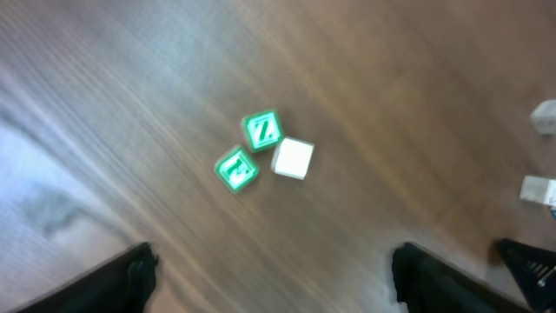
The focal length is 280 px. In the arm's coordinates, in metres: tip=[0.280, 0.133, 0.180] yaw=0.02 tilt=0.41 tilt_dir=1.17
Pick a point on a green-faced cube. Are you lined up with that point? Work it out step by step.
Green-faced cube: pixel (236, 169)
Going straight down, the gripper lands at: (245, 180)
Gap right in the picture ≈ -0.008 m
Gap up in the picture ≈ 0.010 m
Picture right, in the arm's axes = (cos(yaw), sin(yaw)) = (cos(0.02), sin(0.02)) = (1.000, 0.020)
Picture up, in the arm's axes = (-sin(yaw), cos(yaw)) = (-0.020, 1.000)
Move = gap right × picture right + gap up × picture up = -0.008 × (1.000, 0.020) + 0.010 × (-0.020, 1.000) = (-0.008, 0.010) m
Target = tip + move = (0.280, 0.133) + (-0.008, 0.010) = (0.272, 0.143) m
Length of the move = √((-0.008)² + 0.010²) = 0.013 m
Lined up (within 0.02 m)? 0.013 < 0.02, so yes
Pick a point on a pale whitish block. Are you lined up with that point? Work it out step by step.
Pale whitish block: pixel (294, 150)
Going straight down, the gripper lands at: (245, 180)
Gap right in the picture ≈ 0.045 m
Gap up in the picture ≈ 0.026 m
Picture right, in the arm's axes = (cos(yaw), sin(yaw)) = (cos(0.02), sin(0.02)) = (1.000, 0.020)
Picture up, in the arm's axes = (-sin(yaw), cos(yaw)) = (-0.020, 1.000)
Move = gap right × picture right + gap up × picture up = 0.045 × (1.000, 0.020) + 0.026 × (-0.020, 1.000) = (0.044, 0.027) m
Target = tip + move = (0.280, 0.133) + (0.044, 0.027) = (0.324, 0.160) m
Length of the move = √(0.044² + 0.027²) = 0.052 m
Lined up (within 0.02 m)? 0.052 ≥ 0.02, so no
